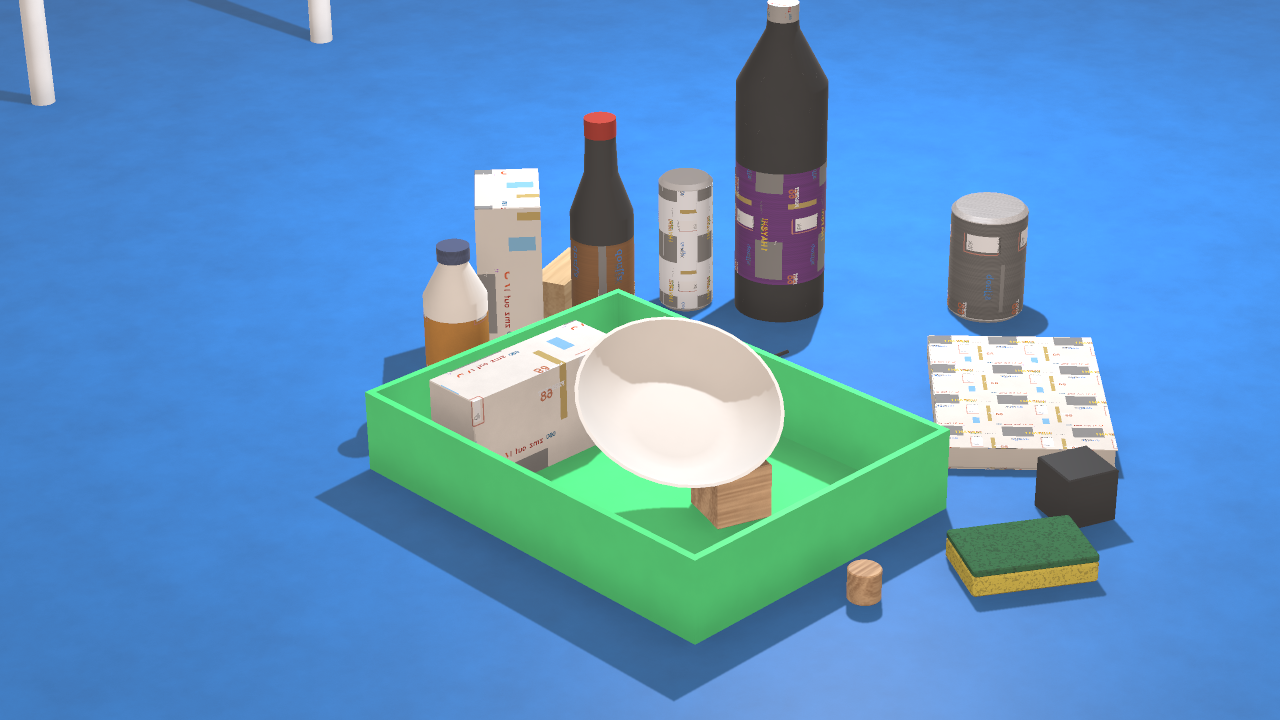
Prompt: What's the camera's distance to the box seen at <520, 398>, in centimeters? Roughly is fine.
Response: 213cm.

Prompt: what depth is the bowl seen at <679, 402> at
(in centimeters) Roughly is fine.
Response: 211cm.

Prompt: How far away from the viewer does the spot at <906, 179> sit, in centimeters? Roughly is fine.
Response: 277cm.

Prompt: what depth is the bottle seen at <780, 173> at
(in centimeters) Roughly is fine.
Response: 238cm.

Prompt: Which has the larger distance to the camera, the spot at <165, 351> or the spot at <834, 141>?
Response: The spot at <834, 141>.

